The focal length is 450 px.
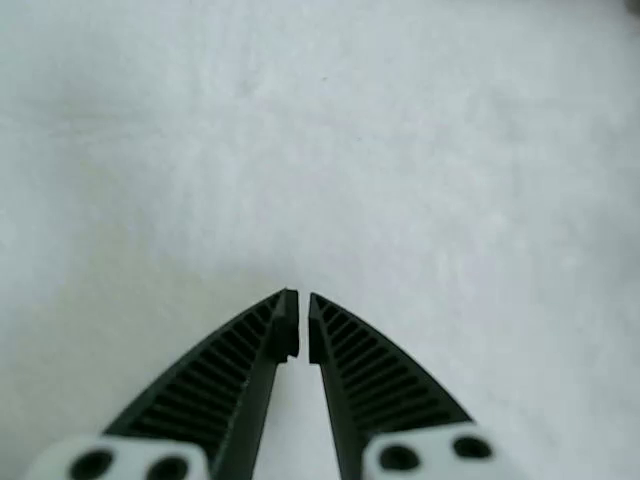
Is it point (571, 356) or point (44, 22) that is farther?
point (44, 22)

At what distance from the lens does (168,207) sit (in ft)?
0.560

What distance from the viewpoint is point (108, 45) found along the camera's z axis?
18.9 cm

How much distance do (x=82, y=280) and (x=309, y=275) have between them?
85 millimetres

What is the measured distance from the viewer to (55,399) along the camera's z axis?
0.160 m

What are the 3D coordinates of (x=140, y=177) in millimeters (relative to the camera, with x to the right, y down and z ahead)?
(-70, -24, 175)

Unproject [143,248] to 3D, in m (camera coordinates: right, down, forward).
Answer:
(-0.066, 0.003, 0.168)

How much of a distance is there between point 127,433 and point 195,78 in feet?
0.465

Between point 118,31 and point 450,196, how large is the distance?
152 millimetres

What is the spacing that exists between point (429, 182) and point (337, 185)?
33 millimetres

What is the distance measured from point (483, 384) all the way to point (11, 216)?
0.185 metres

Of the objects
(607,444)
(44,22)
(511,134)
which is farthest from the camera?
(44,22)

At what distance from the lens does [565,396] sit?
5.63 inches

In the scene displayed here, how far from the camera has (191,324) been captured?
0.526 feet

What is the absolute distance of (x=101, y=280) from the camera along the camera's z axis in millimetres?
167

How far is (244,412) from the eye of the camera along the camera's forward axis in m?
0.091

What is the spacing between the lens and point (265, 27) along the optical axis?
18.3 cm

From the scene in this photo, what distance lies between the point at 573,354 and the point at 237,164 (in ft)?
0.436

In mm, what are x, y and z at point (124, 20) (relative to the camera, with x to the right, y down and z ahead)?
(-83, -92, 191)

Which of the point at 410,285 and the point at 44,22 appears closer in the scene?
the point at 410,285

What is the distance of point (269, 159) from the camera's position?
0.559ft

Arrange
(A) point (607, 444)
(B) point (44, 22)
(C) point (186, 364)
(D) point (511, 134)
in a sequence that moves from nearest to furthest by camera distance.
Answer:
(C) point (186, 364) < (A) point (607, 444) < (D) point (511, 134) < (B) point (44, 22)

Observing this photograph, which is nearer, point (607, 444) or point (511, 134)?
point (607, 444)
